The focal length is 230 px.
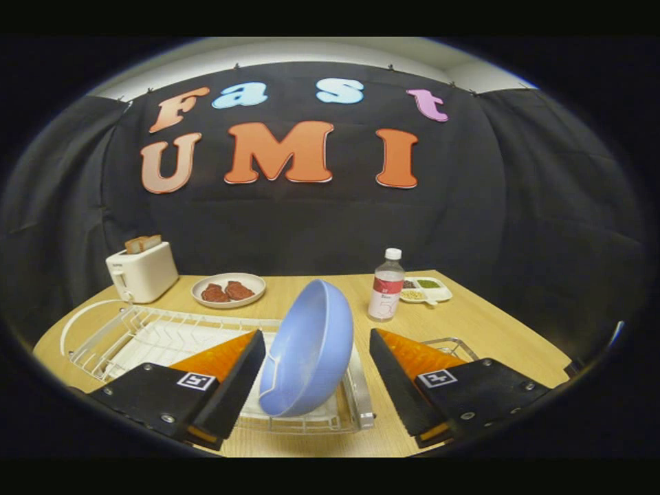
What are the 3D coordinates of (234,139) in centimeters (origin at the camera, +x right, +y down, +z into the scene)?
(-29.9, -41.3, 61.0)

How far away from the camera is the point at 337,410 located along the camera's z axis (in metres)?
0.211

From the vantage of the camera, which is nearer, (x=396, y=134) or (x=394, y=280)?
(x=394, y=280)

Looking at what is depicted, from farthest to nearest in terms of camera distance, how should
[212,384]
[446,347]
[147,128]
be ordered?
[147,128] → [446,347] → [212,384]

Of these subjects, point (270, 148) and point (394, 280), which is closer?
point (394, 280)

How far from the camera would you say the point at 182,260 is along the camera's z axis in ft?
2.279

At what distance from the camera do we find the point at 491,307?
484 millimetres

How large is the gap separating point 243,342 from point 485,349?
1.481ft

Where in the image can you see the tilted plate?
(307, 350)

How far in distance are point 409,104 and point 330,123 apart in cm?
32.5

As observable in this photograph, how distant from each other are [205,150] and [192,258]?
438 millimetres

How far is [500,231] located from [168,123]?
1435mm

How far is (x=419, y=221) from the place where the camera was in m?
0.745

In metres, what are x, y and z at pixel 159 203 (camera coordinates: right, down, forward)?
(-0.612, -0.196, 0.631)

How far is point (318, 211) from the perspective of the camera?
0.703m

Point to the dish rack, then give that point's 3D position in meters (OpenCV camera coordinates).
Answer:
(139, 330), at (-0.400, 0.199, 0.316)

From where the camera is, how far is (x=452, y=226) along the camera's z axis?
0.763 meters

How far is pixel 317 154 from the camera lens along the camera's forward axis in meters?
0.653

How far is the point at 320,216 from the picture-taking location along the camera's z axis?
70.8cm
